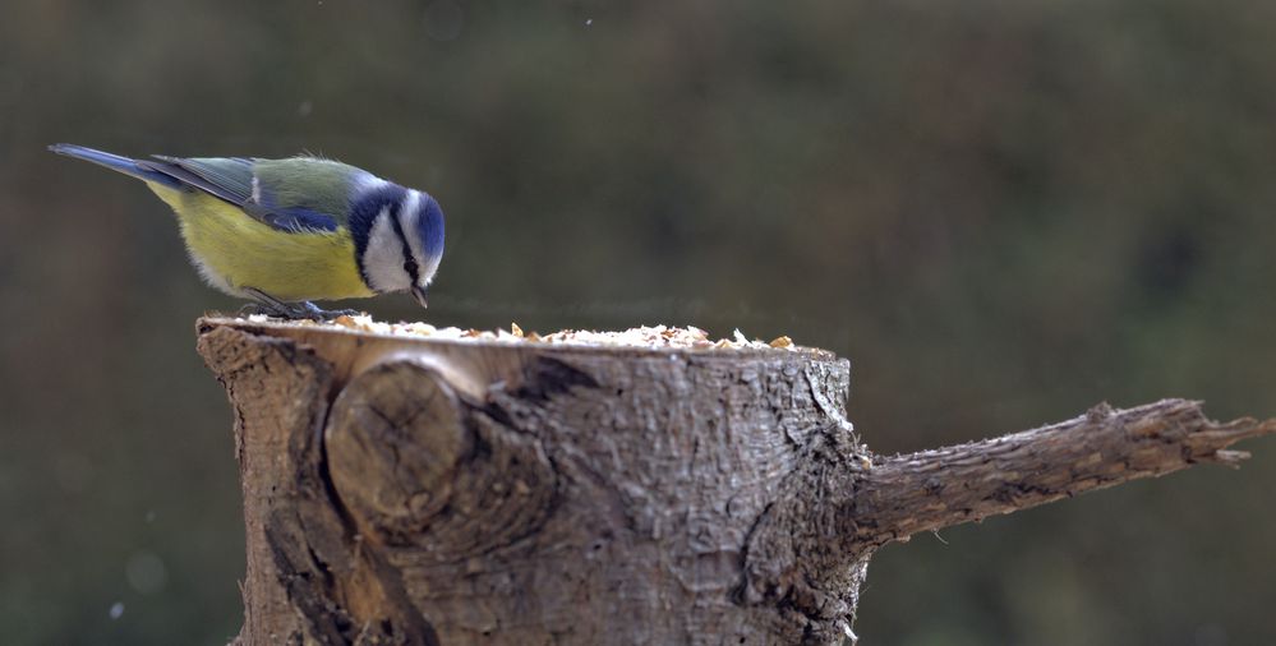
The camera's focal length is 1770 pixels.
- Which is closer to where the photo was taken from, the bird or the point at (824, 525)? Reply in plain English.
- That's the point at (824, 525).
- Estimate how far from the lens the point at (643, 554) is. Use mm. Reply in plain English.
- Approximately 343 mm.
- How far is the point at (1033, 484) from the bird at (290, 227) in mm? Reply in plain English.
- Roughly 220 mm in a straight line.
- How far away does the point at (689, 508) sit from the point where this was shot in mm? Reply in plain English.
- The point at (689, 508) sits about 346 mm away.
